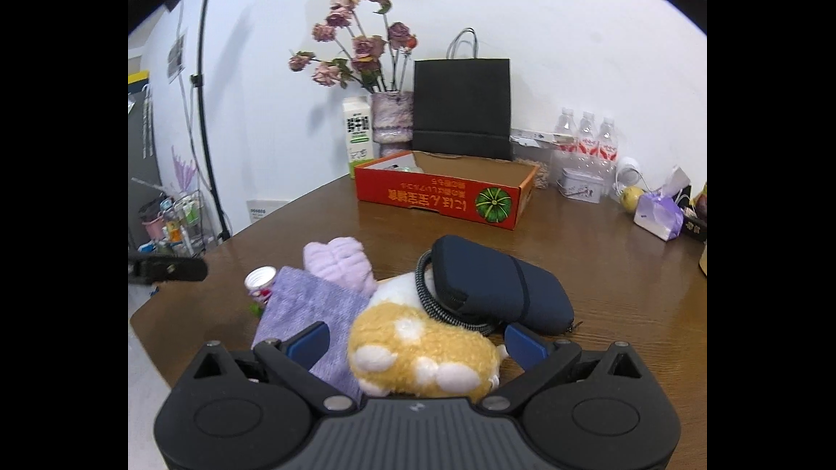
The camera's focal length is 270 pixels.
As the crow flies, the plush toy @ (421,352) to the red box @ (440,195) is 334mm.
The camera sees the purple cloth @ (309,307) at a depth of 196mm.
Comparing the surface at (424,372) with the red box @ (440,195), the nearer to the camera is the surface at (424,372).
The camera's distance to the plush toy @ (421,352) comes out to 144mm.
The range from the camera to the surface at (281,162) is 979mm.
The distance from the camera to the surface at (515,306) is 185mm.
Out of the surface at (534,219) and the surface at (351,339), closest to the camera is the surface at (351,339).
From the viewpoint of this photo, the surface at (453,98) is 568mm away.
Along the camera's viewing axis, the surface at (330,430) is 45mm out.
